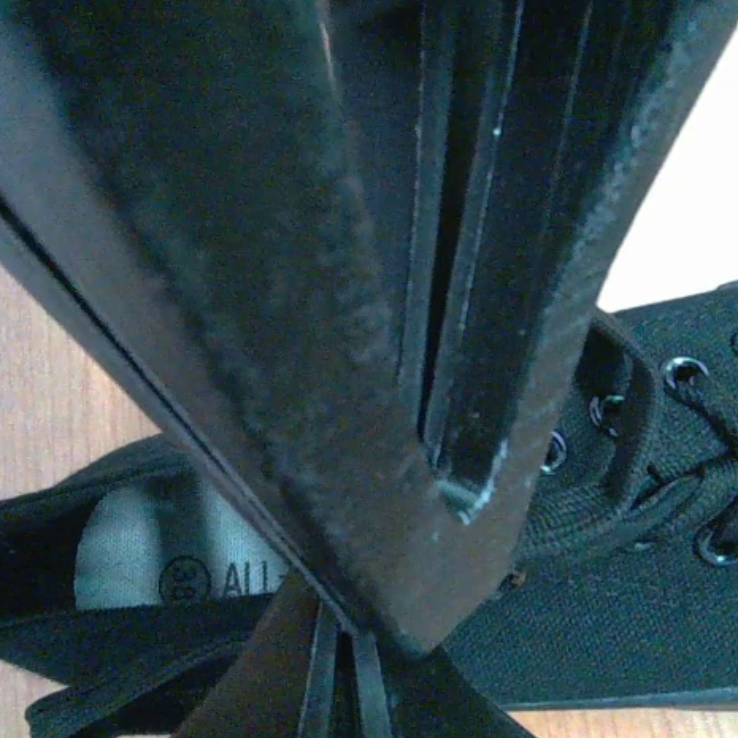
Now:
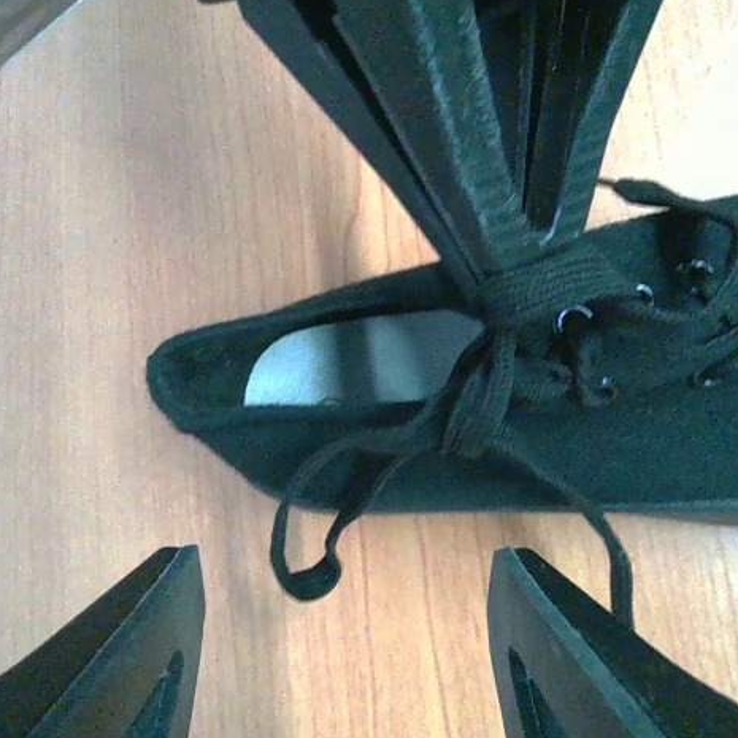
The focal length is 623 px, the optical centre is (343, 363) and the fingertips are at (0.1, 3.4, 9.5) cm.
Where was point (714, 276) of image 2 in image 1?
[636, 414]
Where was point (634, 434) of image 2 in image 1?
[552, 611]
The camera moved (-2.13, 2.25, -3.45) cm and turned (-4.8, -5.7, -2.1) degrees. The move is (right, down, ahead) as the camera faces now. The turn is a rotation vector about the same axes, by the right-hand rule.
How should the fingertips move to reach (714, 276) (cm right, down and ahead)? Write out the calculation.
Same point in image 1: (636, 414)
Lens distortion: small
Without the rotation = (636, 414) rotated by (4.8, 5.7, 2.1) degrees = (713, 375)
Shift in y = 375 - 276 = 99 px
Pixels from centre = 375 - 363 = 12 px
Depth = (focal length * move down - pixels from centre * move ahead) / shift = (623 * 2.25 - 12 * (-3.45)) / 99 = (1401.75 - (-41.4)) / 99 = 1443.15 / 99 = 14.6 cm
Right of the camera ~ 8.9 cm
Down from the camera ~ -2.0 cm
From the fingertips = (right, down, depth) - fingertips = (8.9, -2.0, 14.6) - (0.1, 3.4, 9.5) = (8.8, -5.4, 5.1) cm
Between the fingers? no
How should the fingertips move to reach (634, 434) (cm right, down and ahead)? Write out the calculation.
Same point in image 1: (552, 611)
Lens distortion: small
Without the rotation = (552, 611) rotated by (4.8, 5.7, 2.1) degrees = (607, 569)
Shift in y = 569 - 434 = 135 px
Pixels from centre = 569 - 363 = 206 px
Depth = (focal length * move down - pixels from centre * move ahead) / shift = (623 * 2.25 - 206 * (-3.45)) / 135 = (1401.75 - (-710.7)) / 135 = 2112.45 / 135 = 15.6 cm
Right of the camera = (x - centre x) * depth / focal length = (634 - 343) * 15.6 / 623 = 7.3 cm
Down from the camera = (y - centre y) * depth / focal length = (434 - 363) * 15.6 / 623 = 1.8 cm
From the fingertips = (right, down, depth) - fingertips = (7.3, 1.8, 15.6) - (0.1, 3.4, 9.5) = (7.2, -1.6, 6.1) cm
Between the fingers? no
